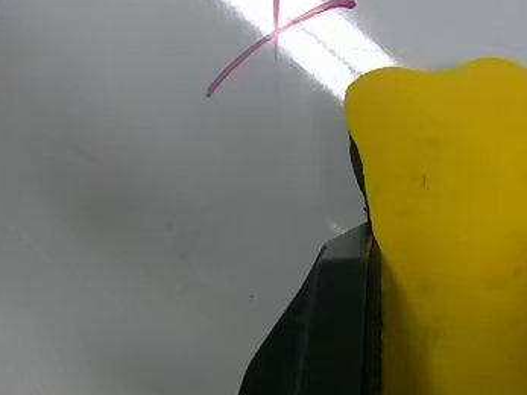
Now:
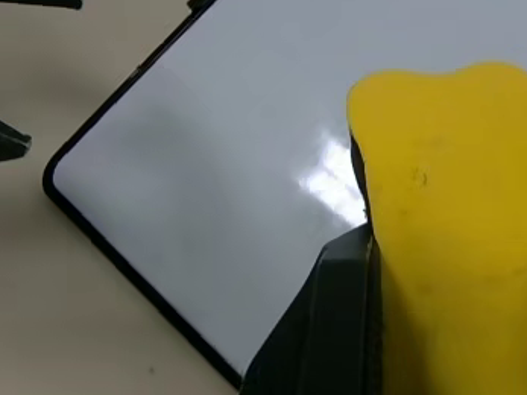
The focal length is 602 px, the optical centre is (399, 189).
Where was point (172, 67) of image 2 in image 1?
out of view
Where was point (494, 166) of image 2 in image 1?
moved
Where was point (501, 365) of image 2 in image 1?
moved
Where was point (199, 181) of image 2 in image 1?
out of view
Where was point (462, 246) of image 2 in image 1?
moved
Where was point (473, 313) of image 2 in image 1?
moved
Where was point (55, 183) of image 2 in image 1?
out of view
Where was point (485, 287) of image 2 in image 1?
moved
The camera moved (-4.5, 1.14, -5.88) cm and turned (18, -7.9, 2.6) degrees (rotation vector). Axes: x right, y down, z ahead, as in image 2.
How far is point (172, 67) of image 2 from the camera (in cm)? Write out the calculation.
Same point in image 1: out of view, so can't triangulate
Depth ≈ 24.4 cm
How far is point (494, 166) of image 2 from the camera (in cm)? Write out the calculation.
Same point in image 1: it moved, so can't triangulate
Depth ≈ 9.7 cm
